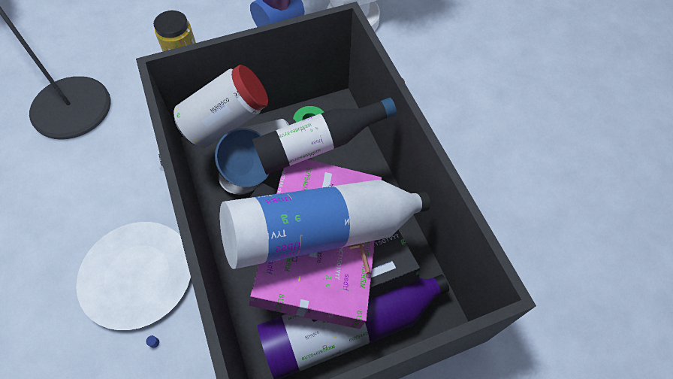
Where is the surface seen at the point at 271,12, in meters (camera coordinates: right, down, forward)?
(-0.135, -0.369, 1.001)

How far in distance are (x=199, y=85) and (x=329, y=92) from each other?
28.6cm

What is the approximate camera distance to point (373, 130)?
38.66 inches

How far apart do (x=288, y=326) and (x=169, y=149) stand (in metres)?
0.324

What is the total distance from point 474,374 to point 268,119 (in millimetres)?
624

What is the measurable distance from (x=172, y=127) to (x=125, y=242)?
22.6 centimetres

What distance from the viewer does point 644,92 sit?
1.070 m

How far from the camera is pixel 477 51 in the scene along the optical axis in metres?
1.122

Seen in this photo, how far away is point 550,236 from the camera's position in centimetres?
89.7

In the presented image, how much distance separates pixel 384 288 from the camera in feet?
2.400

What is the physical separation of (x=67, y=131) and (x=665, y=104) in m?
1.269

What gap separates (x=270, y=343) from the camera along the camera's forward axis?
70.9 cm

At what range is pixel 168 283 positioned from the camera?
0.837 m

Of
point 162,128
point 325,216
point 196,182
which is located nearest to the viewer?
point 325,216

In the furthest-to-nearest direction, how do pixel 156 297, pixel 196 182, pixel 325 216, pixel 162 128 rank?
pixel 196 182, pixel 156 297, pixel 162 128, pixel 325 216

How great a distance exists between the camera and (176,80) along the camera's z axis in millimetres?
860

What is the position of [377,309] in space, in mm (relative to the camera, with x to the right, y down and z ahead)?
(63, 184, 737)

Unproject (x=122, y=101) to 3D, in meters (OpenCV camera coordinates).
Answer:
(-0.463, -0.191, 1.038)

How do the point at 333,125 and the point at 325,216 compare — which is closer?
the point at 325,216

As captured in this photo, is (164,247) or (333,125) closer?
(333,125)

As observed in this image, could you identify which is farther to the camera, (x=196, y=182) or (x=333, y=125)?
(x=196, y=182)

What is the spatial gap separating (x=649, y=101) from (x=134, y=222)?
3.634 feet

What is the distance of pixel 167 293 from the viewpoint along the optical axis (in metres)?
0.825
